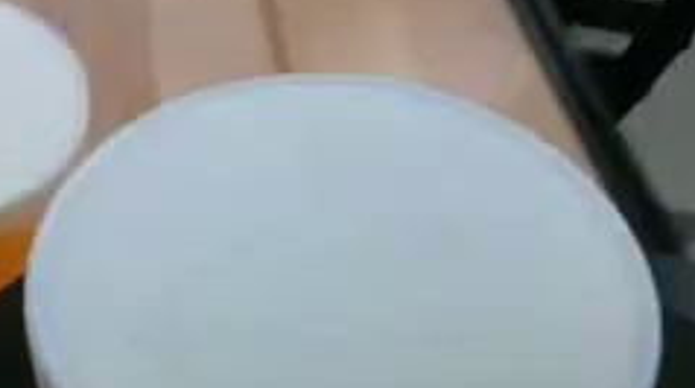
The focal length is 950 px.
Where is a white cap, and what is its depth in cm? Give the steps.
Position in the image: (346, 316)
Edges: (30, 341), (658, 341)
Size in the image = 658 - 30 = 628 px
Actual size ≈ 4.4 cm
Distance from the camera = focal length * actual size / size in the image = 950 * 4.4 / 628 = 6.7 cm
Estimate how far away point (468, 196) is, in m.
0.075
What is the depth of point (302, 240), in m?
0.072
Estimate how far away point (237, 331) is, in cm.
6.6
